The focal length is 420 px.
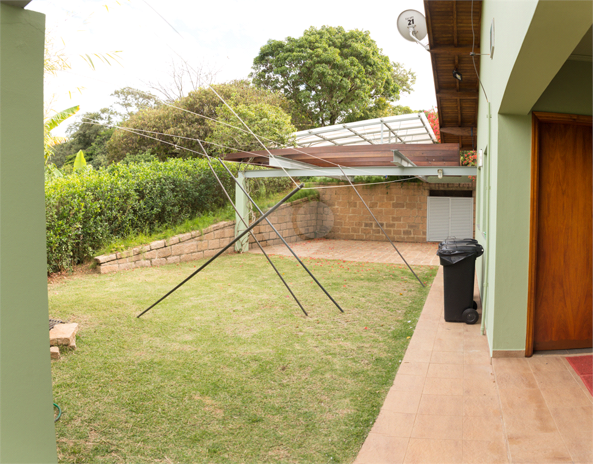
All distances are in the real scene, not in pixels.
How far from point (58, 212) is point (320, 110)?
1570 cm

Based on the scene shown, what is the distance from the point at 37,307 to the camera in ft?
6.00

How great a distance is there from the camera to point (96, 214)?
8.46m

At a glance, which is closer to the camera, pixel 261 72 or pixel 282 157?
pixel 282 157

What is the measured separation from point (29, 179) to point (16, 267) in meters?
0.38

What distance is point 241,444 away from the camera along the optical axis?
8.64 ft

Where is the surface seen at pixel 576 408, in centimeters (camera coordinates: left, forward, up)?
(-195, 296, -123)

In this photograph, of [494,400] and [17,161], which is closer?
[17,161]

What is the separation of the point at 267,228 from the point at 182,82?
32.0 ft

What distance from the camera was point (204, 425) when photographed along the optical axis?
113 inches

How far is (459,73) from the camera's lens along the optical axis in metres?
6.43

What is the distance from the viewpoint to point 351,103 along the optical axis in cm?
2103

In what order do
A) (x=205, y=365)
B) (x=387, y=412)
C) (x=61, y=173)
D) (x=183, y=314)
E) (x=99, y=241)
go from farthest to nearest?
(x=61, y=173) → (x=99, y=241) → (x=183, y=314) → (x=205, y=365) → (x=387, y=412)

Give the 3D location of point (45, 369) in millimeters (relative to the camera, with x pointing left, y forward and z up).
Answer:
(1091, 1842, -598)

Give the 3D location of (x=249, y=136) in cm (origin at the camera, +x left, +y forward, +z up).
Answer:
(139, 1256, 284)

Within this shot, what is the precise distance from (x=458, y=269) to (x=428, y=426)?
2.72m

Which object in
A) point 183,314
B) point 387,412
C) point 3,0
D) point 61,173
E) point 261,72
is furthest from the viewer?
point 261,72

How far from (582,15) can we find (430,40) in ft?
12.9

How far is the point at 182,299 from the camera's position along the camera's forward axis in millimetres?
6395

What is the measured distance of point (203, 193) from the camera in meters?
11.1

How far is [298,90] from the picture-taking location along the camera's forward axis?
21062 millimetres

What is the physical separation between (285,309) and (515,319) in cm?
300

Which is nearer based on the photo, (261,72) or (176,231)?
(176,231)
